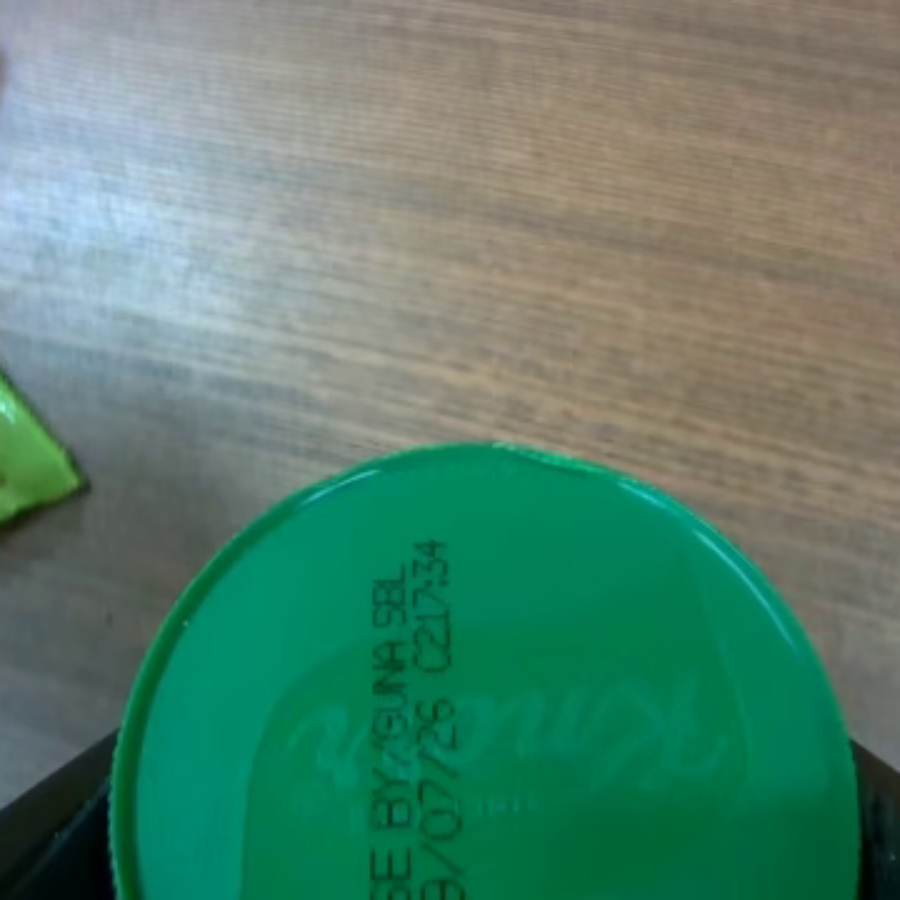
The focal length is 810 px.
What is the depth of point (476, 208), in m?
0.201
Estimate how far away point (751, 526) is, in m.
0.181
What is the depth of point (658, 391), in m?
0.188
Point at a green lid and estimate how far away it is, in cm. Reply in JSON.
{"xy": [483, 701], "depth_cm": 6.8}
